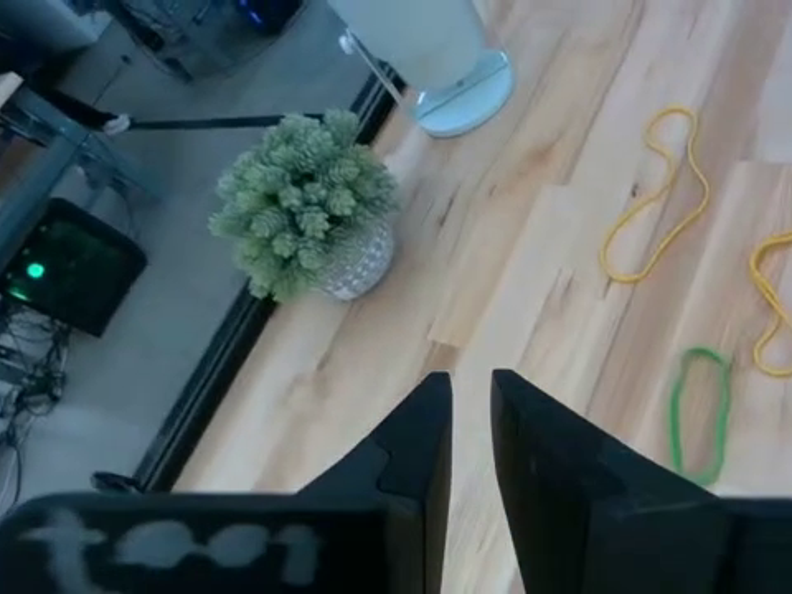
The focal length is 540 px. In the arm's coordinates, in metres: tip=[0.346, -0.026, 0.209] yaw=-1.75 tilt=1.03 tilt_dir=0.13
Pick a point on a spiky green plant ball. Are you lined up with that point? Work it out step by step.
Spiky green plant ball: pixel (307, 188)
Where the gripper would land if it went straight down: (648, 560)
Offset right in the image ≈ -0.161 m
Offset up in the image ≈ 0.240 m
Image right, in the arm's axes = (cos(yaw), sin(yaw)) = (cos(-1.75), sin(-1.75)) = (-0.178, -0.984)
Image up, in the arm's axes = (-sin(yaw), cos(yaw)) = (0.984, -0.178)
Move = offset right · image right + offset up · image up = -0.161 · (-0.178, -0.984) + 0.240 · (0.984, -0.178) = (0.265, 0.116) m
New position = tip + move = (0.346, -0.026) + (0.265, 0.116) = (0.611, 0.090) m
Length of the move = √(0.265² + 0.116²) = 0.289 m
Lined up (within 0.02 m)? 0.289 ≥ 0.02, so no
